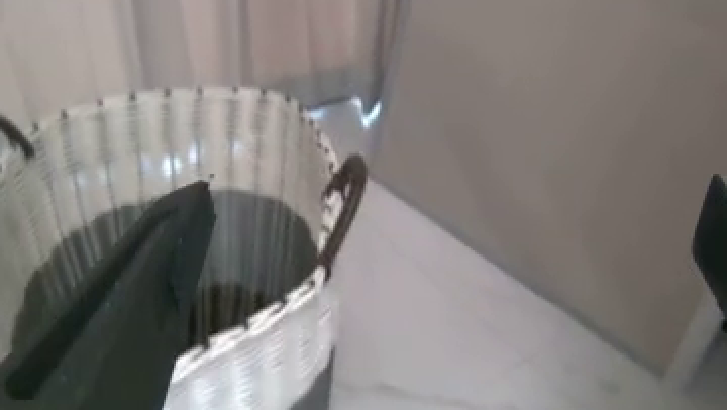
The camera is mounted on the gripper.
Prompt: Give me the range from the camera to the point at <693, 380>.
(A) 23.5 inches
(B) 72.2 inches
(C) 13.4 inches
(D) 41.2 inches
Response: D

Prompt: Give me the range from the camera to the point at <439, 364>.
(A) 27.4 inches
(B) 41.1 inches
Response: B

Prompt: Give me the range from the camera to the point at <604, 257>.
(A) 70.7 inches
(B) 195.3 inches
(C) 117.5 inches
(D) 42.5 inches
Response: D

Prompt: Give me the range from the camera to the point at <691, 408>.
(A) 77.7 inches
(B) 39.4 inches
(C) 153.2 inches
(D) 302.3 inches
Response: B

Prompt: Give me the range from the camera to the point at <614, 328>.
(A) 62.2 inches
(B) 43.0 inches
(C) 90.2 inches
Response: B

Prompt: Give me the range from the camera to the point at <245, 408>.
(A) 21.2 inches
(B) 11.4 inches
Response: A

